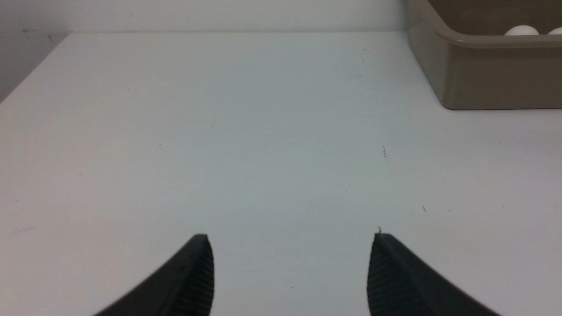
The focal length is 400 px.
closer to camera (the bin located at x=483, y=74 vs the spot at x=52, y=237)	The spot at x=52, y=237.
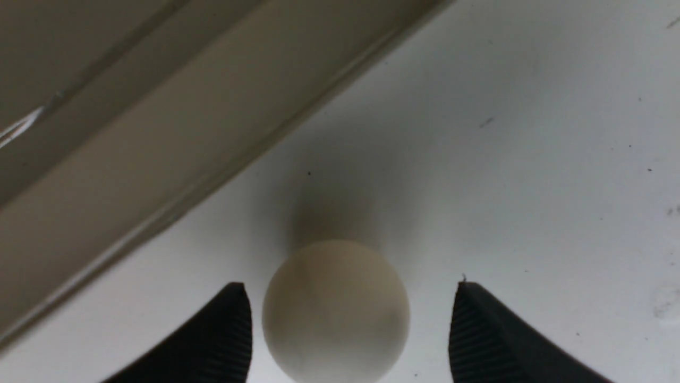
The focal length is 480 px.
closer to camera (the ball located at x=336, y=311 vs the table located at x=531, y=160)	The ball.
